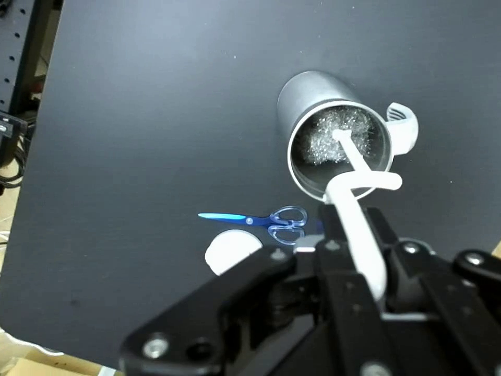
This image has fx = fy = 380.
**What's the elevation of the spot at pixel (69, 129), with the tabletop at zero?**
It's 0.0 centimeters up.

